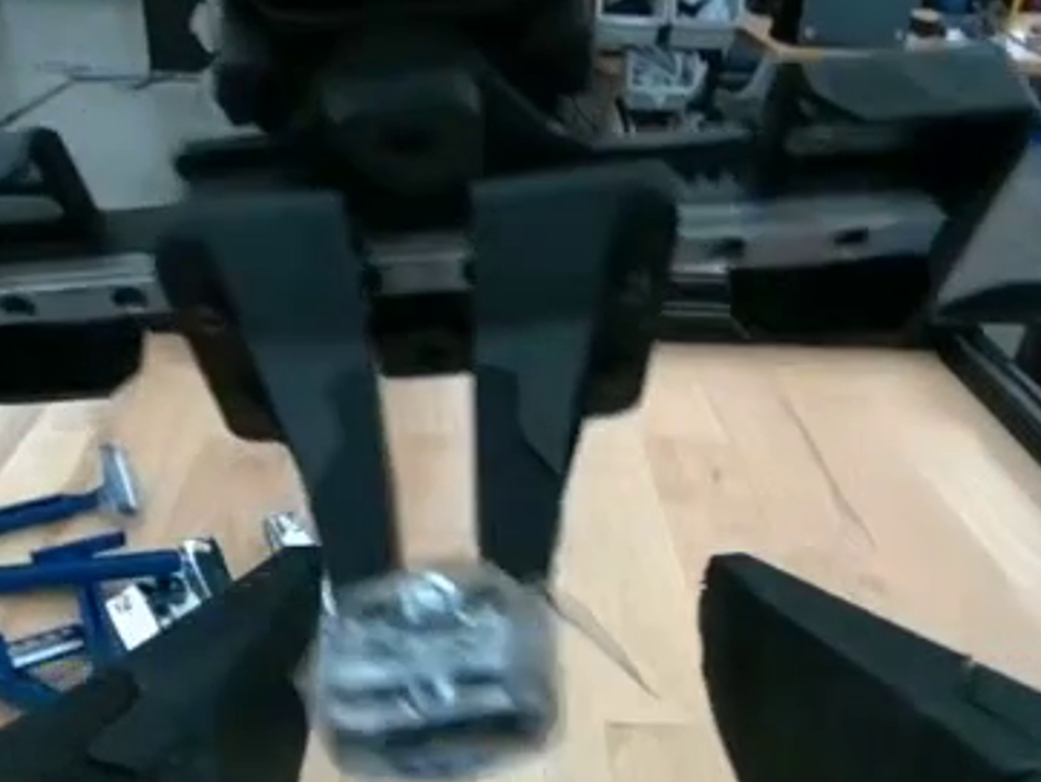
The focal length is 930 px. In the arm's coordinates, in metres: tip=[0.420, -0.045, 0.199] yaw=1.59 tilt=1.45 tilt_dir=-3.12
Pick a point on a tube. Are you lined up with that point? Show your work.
Tube: at (424, 665)
Spot straight below the gripper: (503, 598)
Error right in the picture: about -0.009 m
Error up in the picture: about -0.006 m
Picture right, in the arm's axes = (cos(yaw), sin(yaw)) = (cos(1.59), sin(1.59)) = (-0.019, 1.000)
Picture up, in the arm's axes = (-sin(yaw), cos(yaw)) = (-1.000, -0.019)
Move = error right * picture right + error up * picture up = -0.009 * (-0.019, 1.000) + (-0.006) * (-1.000, -0.019) = (0.006, -0.009) m
Goal = tip + move = (0.420, -0.045) + (0.006, -0.009) = (0.426, -0.054) m
Length of the move = sqrt(0.006^2 + (-0.009)^2) = 0.011 m
Lined up (within 0.02 m)? 0.011 < 0.02, so yes
